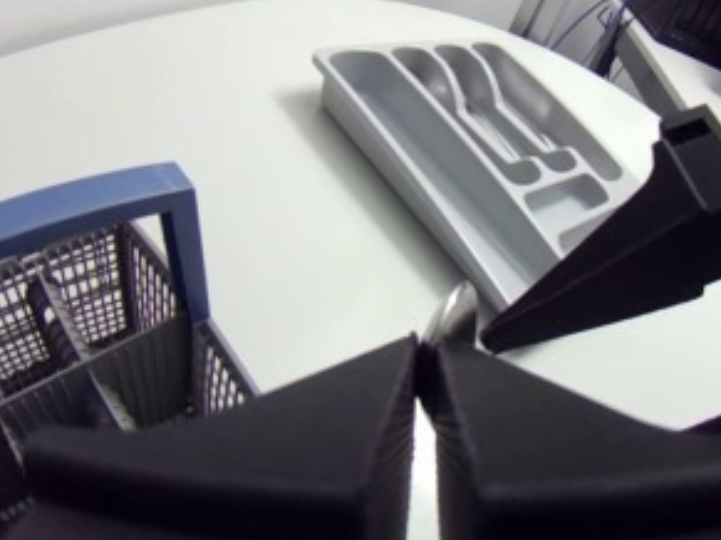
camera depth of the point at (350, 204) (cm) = 50.5
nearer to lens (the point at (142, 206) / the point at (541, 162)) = point at (142, 206)
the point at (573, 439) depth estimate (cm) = 5.0
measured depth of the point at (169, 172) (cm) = 19.1
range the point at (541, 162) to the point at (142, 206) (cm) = 45.5
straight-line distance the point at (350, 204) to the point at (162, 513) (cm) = 46.9
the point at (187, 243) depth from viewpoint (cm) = 21.1
